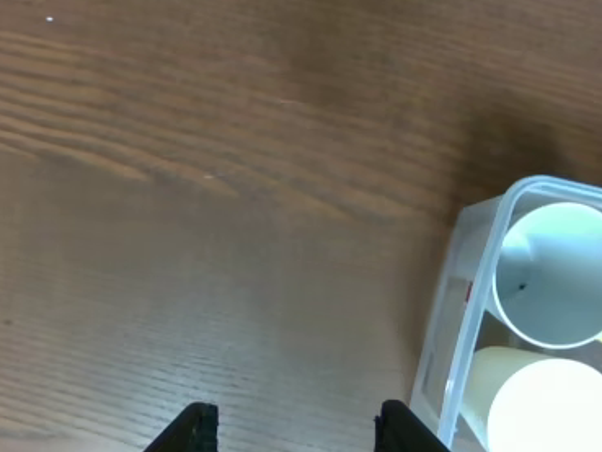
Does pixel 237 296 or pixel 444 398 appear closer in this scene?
pixel 444 398

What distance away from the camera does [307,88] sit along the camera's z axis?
1.200ft

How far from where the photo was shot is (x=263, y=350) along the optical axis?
361mm

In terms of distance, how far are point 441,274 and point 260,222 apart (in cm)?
13.0

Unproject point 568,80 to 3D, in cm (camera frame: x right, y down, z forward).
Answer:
(18.7, -10.2, 37.9)

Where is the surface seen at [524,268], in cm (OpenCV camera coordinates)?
(15.3, 2.9, 36.8)

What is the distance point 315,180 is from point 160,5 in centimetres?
15.8

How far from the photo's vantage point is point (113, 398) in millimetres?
353

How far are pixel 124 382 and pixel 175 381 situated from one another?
3.4cm

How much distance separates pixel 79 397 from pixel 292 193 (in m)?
0.201

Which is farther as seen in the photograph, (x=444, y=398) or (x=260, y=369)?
(x=260, y=369)

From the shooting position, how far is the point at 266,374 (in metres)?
0.361

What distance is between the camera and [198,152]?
14.16 inches

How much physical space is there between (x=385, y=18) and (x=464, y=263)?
176mm

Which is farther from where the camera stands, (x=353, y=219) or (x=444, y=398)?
(x=353, y=219)

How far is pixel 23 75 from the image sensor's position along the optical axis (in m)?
0.352

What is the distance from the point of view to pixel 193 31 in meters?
0.360

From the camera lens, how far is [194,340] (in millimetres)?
358

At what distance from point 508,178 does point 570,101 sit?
2.76 inches

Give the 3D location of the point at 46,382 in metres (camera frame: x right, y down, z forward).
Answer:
(-0.173, 0.107, 0.350)

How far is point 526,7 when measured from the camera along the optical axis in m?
0.377
